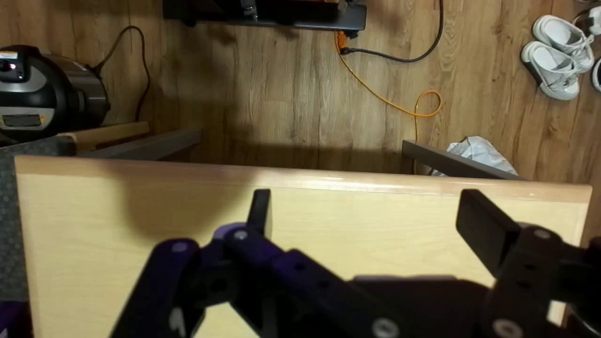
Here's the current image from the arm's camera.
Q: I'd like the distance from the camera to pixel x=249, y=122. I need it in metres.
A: 1.270 metres.
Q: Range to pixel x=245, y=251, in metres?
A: 0.107 metres.
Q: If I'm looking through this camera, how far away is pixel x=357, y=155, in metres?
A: 1.298 metres.
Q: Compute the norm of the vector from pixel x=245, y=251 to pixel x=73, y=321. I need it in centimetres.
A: 64.2 centimetres.
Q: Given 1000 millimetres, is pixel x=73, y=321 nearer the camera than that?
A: Yes.
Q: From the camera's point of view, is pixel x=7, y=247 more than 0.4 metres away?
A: Yes.
